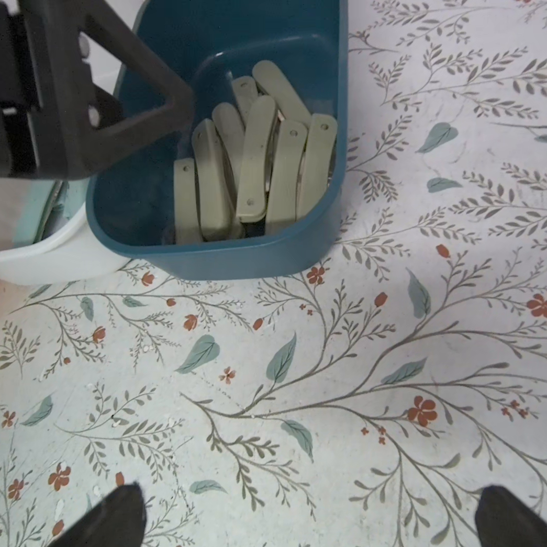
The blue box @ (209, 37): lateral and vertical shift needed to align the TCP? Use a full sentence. Pointing the fingers straight at the blue box @ (209, 37) calls for a shift of 3.8 inches to the left and 5.9 inches up.
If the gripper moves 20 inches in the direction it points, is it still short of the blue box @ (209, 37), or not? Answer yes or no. no
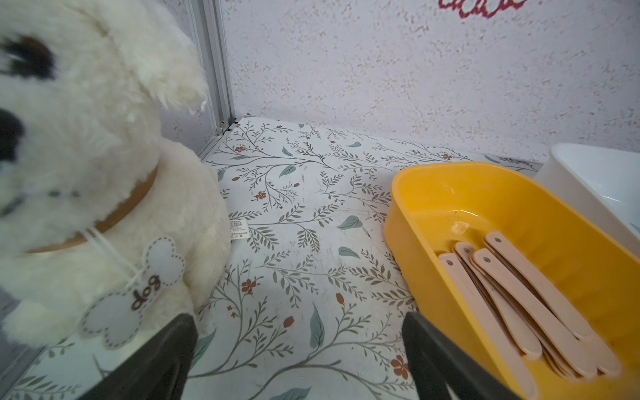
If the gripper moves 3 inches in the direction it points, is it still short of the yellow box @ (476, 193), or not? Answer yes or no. yes
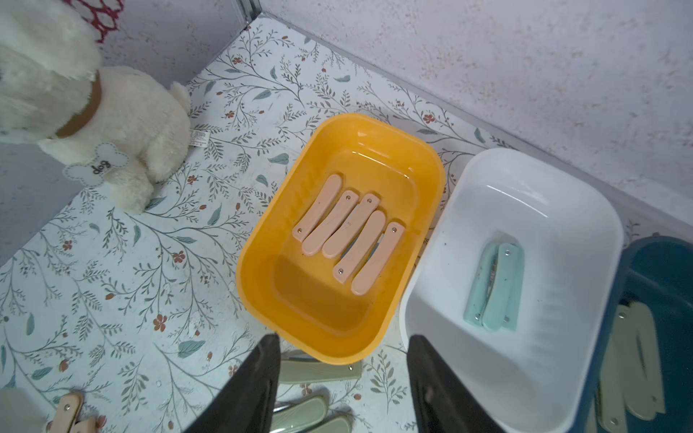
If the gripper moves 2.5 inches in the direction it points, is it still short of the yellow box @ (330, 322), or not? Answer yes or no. yes
